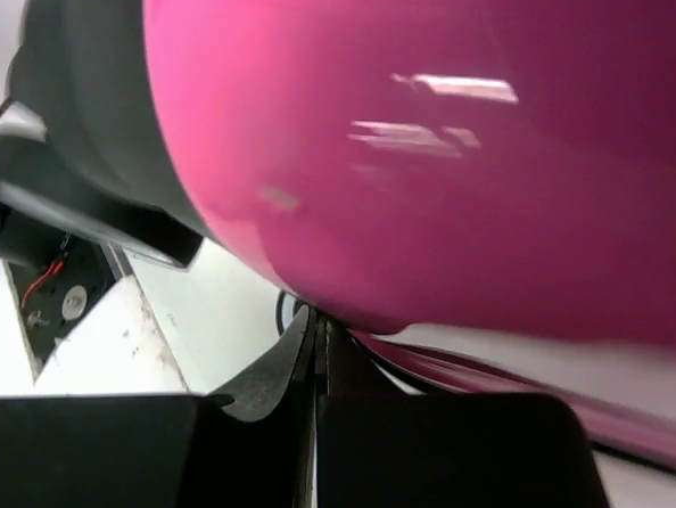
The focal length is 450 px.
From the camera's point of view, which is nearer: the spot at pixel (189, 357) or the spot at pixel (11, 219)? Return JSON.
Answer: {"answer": "spot at pixel (189, 357)"}
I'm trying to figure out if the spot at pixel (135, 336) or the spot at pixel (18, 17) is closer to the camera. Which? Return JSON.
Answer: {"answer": "spot at pixel (135, 336)"}
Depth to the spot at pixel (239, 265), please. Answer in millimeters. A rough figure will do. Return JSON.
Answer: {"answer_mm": 312}
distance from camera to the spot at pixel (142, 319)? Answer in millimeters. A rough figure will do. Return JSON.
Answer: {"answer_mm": 339}
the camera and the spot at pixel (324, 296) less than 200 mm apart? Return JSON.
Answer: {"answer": true}
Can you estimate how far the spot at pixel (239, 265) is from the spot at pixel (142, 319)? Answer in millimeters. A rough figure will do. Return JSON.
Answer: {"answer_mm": 93}
